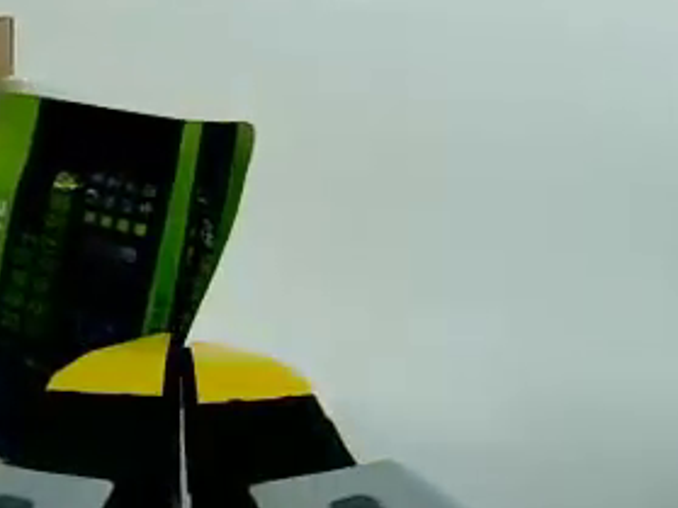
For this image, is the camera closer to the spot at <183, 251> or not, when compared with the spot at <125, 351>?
No
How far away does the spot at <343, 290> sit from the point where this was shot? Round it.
0.24 m
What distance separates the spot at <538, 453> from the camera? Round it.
0.21 m
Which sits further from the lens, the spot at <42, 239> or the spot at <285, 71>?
The spot at <285, 71>
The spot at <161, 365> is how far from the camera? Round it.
0.10 m
